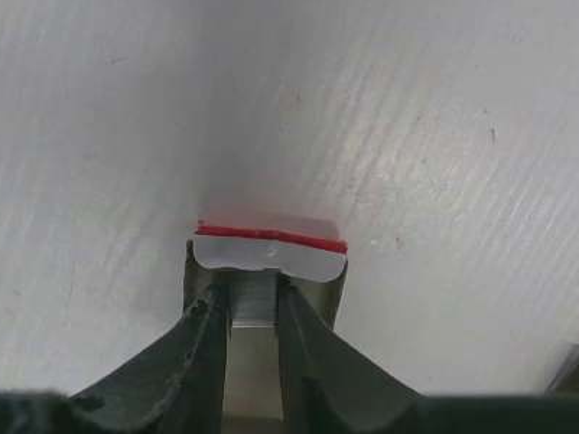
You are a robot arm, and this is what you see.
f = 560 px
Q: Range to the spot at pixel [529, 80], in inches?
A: It's roughly 5.4 in from the lens.
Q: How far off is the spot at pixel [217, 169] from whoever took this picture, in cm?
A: Maybe 13.9 cm.
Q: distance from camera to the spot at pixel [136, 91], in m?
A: Looks like 0.131 m.
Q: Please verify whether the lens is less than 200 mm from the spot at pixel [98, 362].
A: Yes
